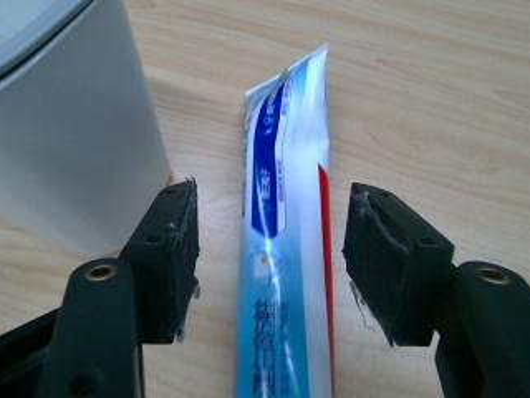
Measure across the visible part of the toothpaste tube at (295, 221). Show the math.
Real span ≈ 3.6 cm
Edges: (242, 221), (328, 221)
Span in the image = 328 - 242 = 86 px
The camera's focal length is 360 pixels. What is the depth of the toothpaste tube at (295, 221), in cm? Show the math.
Distance from the camera = focal length × real span / span in the image = 360 × 3.6 / 86 = 15.1 cm
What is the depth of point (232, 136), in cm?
21.4
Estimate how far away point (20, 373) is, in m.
0.061
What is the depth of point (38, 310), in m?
0.169
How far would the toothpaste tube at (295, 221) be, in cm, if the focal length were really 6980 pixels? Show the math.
Distance from the camera = focal length × real span / span in the image = 6980 × 3.6 / 86 = 292.2 cm
